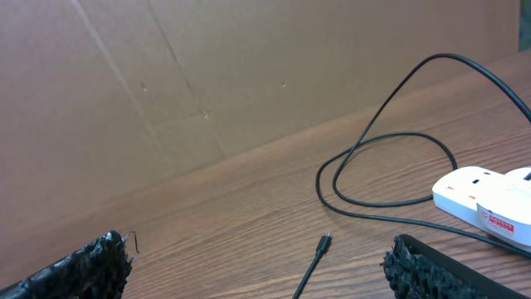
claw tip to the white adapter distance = 10.1 inches
